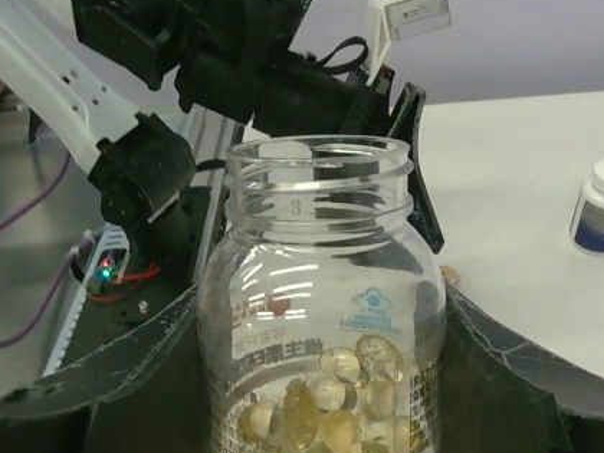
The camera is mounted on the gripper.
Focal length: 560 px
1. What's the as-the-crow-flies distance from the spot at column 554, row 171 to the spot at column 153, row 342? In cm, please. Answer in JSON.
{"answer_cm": 61.9}
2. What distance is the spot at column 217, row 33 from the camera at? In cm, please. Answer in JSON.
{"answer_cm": 33.7}
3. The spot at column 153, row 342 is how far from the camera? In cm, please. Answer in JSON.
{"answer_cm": 9.8}
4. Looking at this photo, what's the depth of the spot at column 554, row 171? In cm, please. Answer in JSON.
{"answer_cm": 62.5}
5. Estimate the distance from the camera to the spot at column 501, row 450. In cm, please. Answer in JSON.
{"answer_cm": 7.6}
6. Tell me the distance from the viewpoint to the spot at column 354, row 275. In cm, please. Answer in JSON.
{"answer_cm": 10.0}
